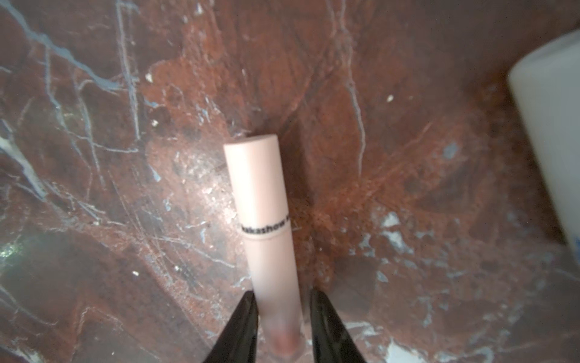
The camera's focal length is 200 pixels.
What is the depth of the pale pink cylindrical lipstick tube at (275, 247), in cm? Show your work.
Physical size ≈ 1.8 cm
Endpoints: (246, 253), (292, 244)
Size in the image = √((292 - 246)² + (253 - 244)²) = 47 px
Depth = focal length · physical size / size in the image = 200 · 1.8 / 47 = 7.7 cm
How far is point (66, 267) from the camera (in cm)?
11.5
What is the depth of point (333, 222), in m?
0.084
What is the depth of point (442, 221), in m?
0.078
